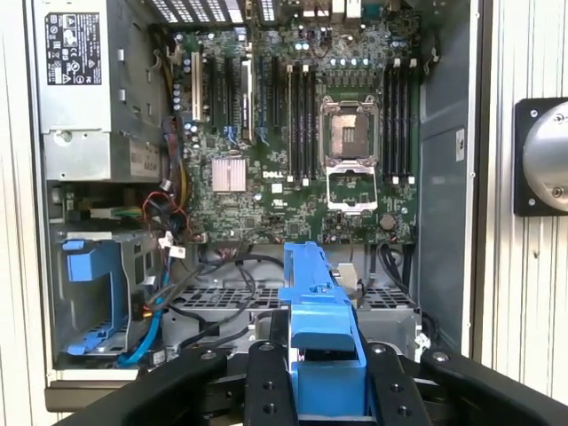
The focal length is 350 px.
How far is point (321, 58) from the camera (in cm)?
44.0
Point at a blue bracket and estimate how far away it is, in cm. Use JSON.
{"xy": [330, 388], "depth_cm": 10.3}
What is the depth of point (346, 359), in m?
0.109
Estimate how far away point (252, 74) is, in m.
0.392
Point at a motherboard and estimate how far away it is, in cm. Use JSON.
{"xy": [296, 111], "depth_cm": 46.0}
